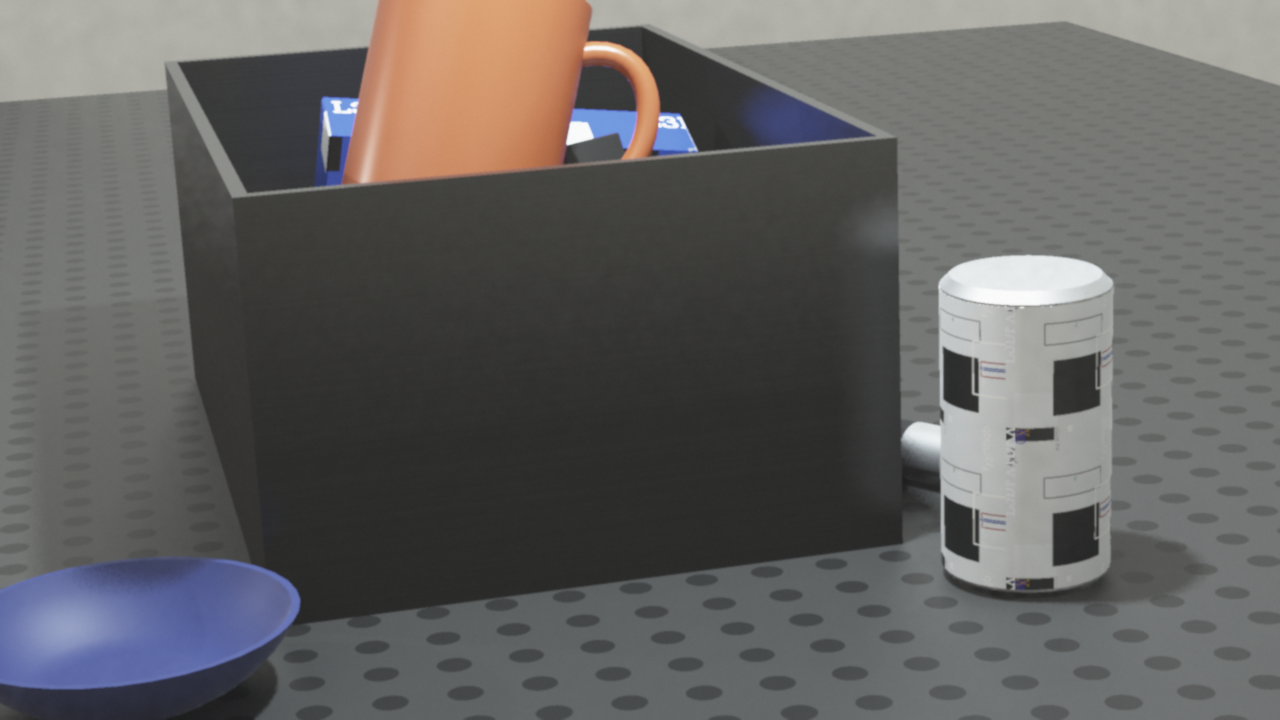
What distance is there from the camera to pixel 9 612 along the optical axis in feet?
2.907

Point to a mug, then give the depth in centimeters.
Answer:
[480, 88], 95.2 centimeters

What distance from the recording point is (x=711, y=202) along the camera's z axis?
92.2 centimetres

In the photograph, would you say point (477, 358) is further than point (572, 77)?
No

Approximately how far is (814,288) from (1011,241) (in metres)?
0.586

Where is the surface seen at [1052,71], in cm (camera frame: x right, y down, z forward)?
(37.3, -26.1, 214.7)

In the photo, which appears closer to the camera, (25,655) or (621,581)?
(25,655)

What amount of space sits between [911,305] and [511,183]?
0.502 m

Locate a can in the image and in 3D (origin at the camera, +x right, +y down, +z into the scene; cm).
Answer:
[1026, 424], at (14.5, 2.4, 89.4)

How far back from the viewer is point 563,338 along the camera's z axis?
0.921 metres

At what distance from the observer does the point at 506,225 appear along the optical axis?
904 millimetres

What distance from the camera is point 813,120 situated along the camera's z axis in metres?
1.015

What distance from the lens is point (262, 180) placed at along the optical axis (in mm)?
1252

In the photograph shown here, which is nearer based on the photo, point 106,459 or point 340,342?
point 340,342

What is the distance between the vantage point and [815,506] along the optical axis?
3.171 feet

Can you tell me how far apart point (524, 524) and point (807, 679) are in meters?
0.144

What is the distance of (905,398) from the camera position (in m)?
1.181

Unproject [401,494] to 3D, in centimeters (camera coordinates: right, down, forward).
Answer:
(-9.2, 5.2, 92.0)

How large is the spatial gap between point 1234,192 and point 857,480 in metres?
0.738
